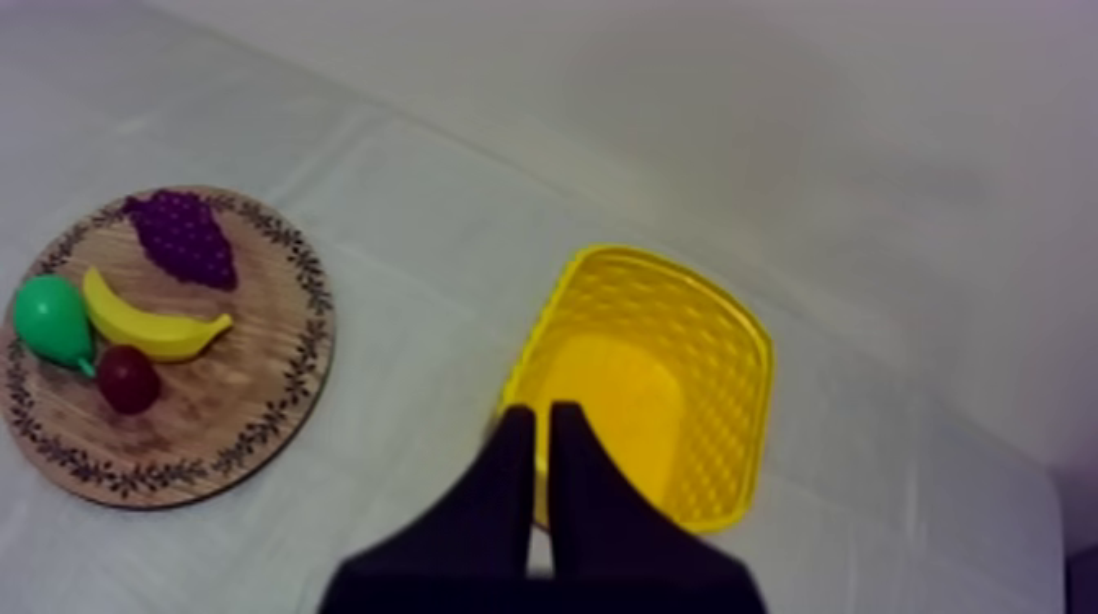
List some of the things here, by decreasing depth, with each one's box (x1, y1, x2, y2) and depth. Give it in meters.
yellow plastic basket: [497, 245, 773, 532]; 0.557 m
dark red toy fruit: [123, 189, 237, 291]; 0.443 m
round wooden board: [0, 186, 335, 509]; 0.415 m
yellow toy banana: [82, 266, 232, 363]; 0.406 m
dark red toy fruit: [96, 346, 160, 415]; 0.373 m
green toy pear: [13, 274, 95, 377]; 0.361 m

